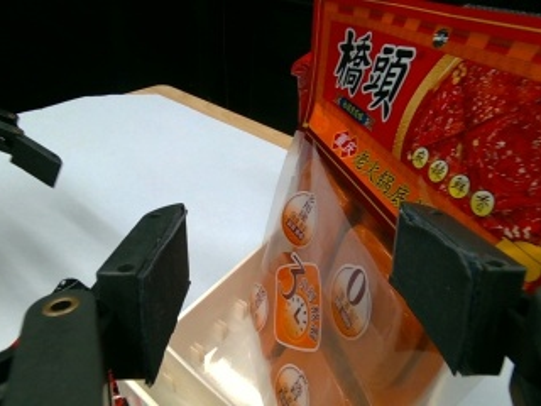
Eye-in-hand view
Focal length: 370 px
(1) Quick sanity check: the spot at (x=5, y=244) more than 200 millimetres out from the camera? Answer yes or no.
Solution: Yes.
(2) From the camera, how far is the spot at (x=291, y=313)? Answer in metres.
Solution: 0.225 metres.
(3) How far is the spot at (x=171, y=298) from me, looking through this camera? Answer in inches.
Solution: 3.2 inches.
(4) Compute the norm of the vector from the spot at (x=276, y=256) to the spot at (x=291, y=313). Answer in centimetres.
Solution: 4.0 centimetres.
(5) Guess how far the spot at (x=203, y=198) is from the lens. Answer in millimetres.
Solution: 430 millimetres.
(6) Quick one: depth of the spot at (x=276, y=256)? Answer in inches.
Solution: 9.7 inches.
